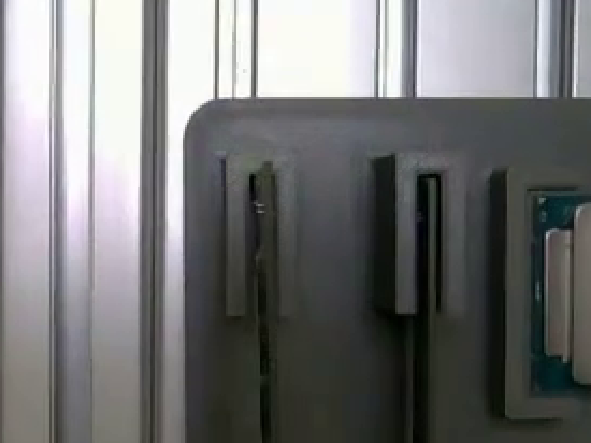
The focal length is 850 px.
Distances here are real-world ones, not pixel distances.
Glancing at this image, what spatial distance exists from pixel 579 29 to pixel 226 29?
0.287ft

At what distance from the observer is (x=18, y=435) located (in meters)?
0.202

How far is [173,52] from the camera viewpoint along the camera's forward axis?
0.208 m

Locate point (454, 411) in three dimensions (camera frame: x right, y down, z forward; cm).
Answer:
(3.8, 4.6, 20.6)

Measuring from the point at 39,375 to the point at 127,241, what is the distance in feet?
0.130

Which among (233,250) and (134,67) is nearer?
(233,250)

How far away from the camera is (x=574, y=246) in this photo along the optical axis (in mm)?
197

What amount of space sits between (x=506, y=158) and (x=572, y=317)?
0.041 metres

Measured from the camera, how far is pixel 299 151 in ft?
0.669

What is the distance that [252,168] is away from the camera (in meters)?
0.180

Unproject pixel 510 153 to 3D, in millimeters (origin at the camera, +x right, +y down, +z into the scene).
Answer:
(51, -16, 210)

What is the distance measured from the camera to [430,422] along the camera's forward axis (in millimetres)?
177

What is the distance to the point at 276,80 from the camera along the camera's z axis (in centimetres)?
21.0

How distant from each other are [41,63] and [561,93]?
129 millimetres

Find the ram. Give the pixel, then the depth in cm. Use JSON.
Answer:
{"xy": [265, 364], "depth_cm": 19.5}

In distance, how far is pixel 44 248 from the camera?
0.668ft
